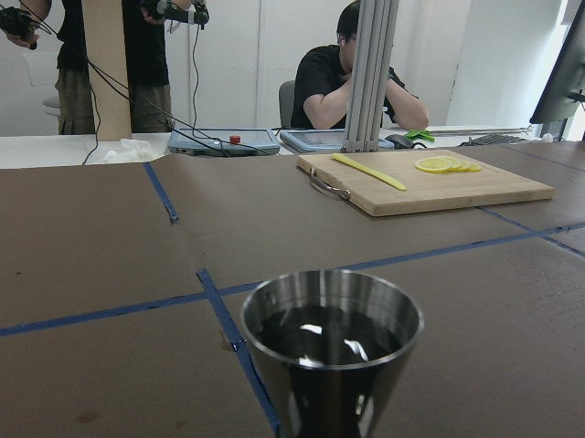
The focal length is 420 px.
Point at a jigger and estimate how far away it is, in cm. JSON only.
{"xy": [332, 335], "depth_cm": 22.4}
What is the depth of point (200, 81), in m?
2.516
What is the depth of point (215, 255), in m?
0.414
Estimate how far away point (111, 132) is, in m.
1.192
